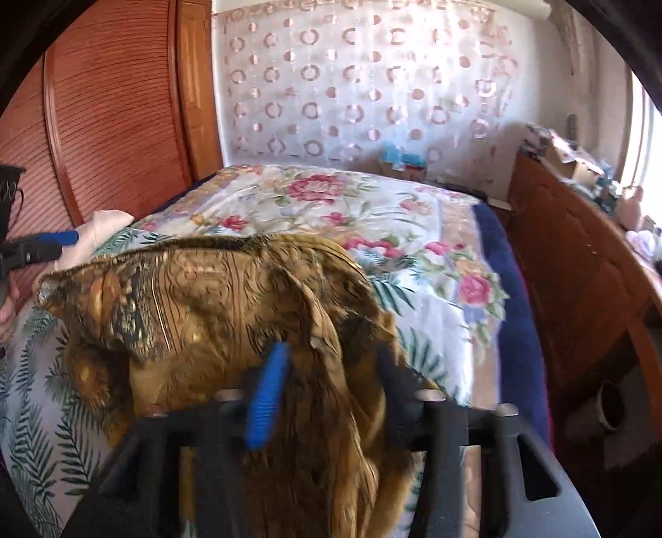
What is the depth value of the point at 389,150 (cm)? Somewhere near 163.3 cm.
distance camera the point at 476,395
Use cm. I'd say 41.3 cm.
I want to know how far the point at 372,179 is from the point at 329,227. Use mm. 534 mm
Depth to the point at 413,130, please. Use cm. Looks like 153.3 cm.
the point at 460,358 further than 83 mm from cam Yes
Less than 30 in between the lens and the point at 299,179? No
